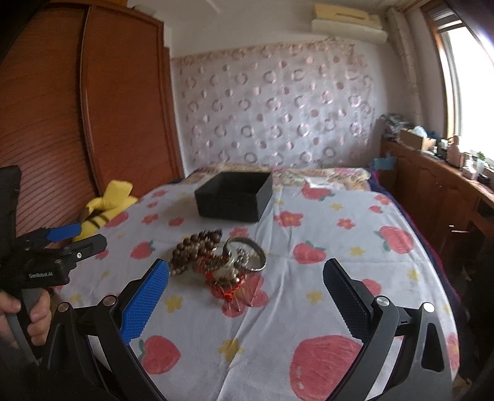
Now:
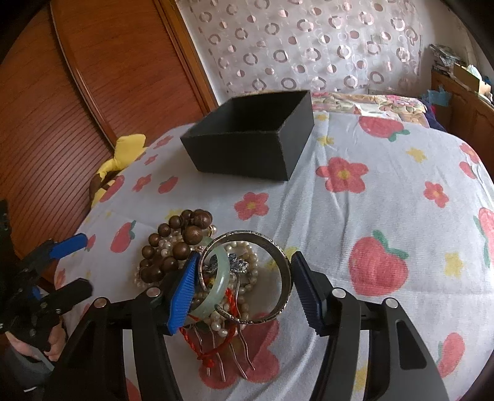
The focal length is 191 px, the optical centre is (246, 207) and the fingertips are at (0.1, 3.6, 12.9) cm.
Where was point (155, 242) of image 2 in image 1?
[182, 248]
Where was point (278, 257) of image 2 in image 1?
[258, 249]
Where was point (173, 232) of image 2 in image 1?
[193, 243]
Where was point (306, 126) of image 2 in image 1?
[269, 193]
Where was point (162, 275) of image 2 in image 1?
[188, 262]
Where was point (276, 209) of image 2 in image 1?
[253, 234]
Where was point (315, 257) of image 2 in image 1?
[276, 251]
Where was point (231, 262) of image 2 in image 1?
[237, 250]
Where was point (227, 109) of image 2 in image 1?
[219, 179]
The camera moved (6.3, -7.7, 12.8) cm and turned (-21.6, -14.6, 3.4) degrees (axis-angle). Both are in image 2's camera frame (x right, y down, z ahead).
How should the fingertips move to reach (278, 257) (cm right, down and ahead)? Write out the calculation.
In image 1: (258, 249)
Lens distortion: small
With the camera's turn undone = (258, 249) rotated by (21.6, 14.6, -3.4) degrees = (309, 174)
Disparity in y = 174 - 257 = -83 px
Pixels from centre = 174 - 207 = -33 px
Depth = (focal length · move down - pixels from centre · move ahead) / disparity = (191 · (-7.7) - (-33) · 12.8) / (-83) = (-1470.7 - (-422.4)) / (-83) = -1048.3 / (-83) = 12.6 cm
Right of the camera = (x - centre x) · depth / focal length = (278 - 246) · 12.6 / 191 = 2.1 cm
Down from the camera = (y - centre y) · depth / focal length = (257 - 207) · 12.6 / 191 = 3.3 cm
From the fingertips = (right, down, depth) - fingertips = (2.1, 3.3, 12.6) - (0.1, 3.6, 12.9) = (2.0, -0.3, -0.3) cm
Is that point where the fingertips would close? maybe
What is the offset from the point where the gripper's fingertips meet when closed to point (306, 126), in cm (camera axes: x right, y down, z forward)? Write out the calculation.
In image 1: (269, 193)
Lens distortion: too large to triangulate
Depth by eye ≈ 20.3 cm
Right of the camera ≈ 7.1 cm
Down from the camera ≈ -9.7 cm
From the fingertips = (right, down, depth) - fingertips = (7.1, -9.7, 20.3) - (0.1, 3.6, 12.9) = (7.0, -13.3, 7.4) cm
Is that point where the fingertips would close? no
